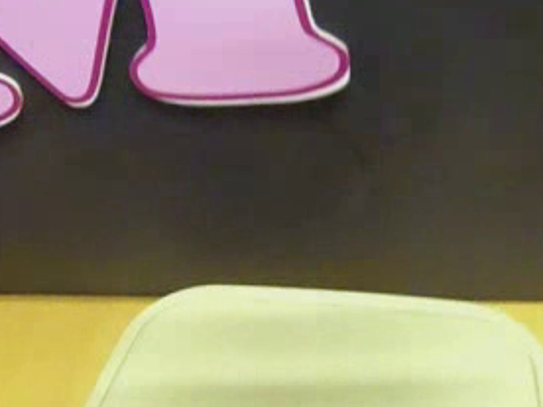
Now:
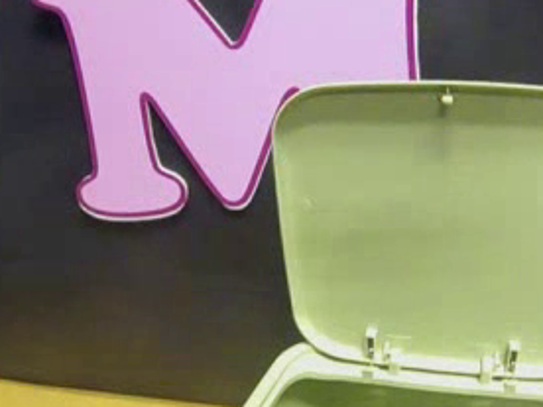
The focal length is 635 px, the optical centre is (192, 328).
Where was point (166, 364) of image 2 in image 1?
[58, 263]
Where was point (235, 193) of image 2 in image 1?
[77, 88]
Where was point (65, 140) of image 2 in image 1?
out of view
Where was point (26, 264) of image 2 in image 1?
out of view
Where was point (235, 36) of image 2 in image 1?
out of view
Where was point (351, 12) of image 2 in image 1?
out of view
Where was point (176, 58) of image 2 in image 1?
out of view
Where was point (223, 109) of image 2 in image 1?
out of view
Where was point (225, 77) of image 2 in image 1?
out of view
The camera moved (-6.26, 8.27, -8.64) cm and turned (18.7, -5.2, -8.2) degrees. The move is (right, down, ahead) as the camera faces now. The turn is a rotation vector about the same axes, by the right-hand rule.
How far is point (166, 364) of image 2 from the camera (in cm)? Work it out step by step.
In image 1: (58, 263)
Lens distortion: too large to triangulate
Estimated depth ≈ 77.9 cm
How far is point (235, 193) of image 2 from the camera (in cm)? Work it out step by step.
In image 1: (77, 88)
Lens distortion: too large to triangulate
Estimated depth ≈ 56.9 cm
